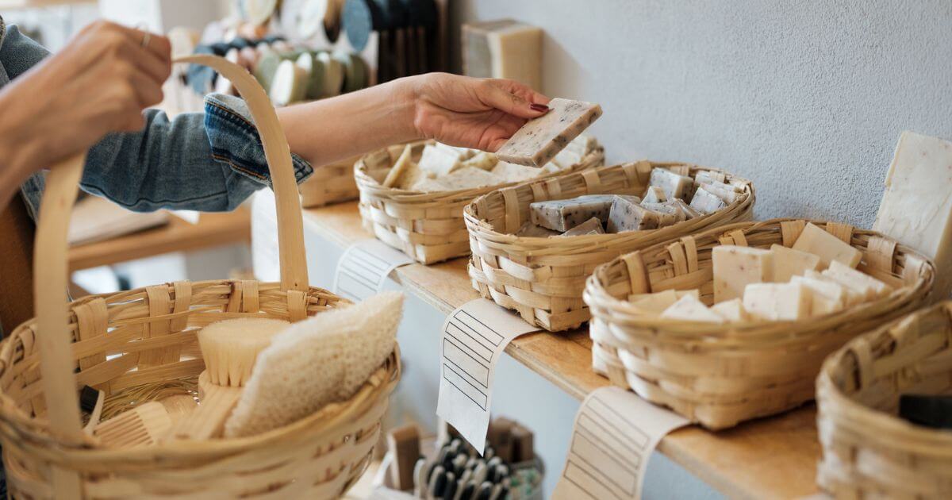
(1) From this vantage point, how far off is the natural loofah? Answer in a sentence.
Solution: The natural loofah lies at roughly 0.836 meters from the camera.
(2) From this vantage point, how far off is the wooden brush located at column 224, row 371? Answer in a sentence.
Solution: The wooden brush located at column 224, row 371 lies at roughly 0.954 meters from the camera.
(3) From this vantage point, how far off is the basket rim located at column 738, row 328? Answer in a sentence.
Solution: The basket rim located at column 738, row 328 lies at roughly 0.811 meters from the camera.
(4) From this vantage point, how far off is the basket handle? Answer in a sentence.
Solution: The basket handle lies at roughly 0.784 meters from the camera.
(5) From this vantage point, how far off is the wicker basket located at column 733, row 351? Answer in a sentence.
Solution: The wicker basket located at column 733, row 351 lies at roughly 0.814 meters from the camera.
